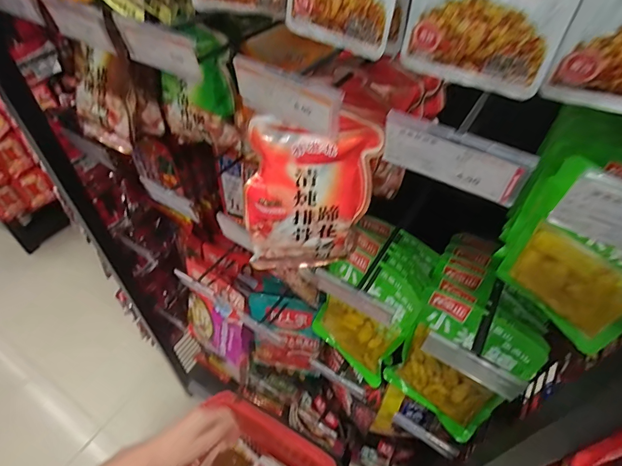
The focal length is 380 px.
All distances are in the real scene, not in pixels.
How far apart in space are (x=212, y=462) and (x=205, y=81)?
1179mm

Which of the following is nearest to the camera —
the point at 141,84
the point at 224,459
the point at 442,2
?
the point at 442,2

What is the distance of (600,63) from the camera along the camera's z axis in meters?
0.270

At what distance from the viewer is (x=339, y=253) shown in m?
0.470

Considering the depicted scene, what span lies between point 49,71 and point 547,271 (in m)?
0.764

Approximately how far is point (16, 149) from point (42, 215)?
0.412 m

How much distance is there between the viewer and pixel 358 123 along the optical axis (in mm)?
392

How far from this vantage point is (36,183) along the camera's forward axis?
1.692 meters

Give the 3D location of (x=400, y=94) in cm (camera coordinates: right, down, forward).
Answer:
(11.3, -17.4, 47.6)

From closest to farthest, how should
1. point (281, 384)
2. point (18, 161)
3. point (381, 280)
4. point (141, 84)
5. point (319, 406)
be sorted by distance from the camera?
point (381, 280), point (141, 84), point (319, 406), point (281, 384), point (18, 161)

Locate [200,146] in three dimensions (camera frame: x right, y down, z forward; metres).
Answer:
(-0.206, -0.163, 0.710)

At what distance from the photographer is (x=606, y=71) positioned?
272 mm

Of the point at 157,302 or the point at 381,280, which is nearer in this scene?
the point at 381,280

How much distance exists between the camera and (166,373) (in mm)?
1470

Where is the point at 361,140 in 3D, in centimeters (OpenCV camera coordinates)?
(5.4, -9.8, 40.5)

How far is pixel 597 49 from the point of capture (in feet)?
0.870

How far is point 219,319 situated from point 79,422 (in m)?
1.935

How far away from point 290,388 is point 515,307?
2.448 ft

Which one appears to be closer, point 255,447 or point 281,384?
point 281,384

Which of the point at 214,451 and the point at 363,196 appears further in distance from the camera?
the point at 214,451

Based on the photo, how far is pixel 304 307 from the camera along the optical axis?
775mm

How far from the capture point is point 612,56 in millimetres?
264

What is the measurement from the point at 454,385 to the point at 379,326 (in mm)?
130
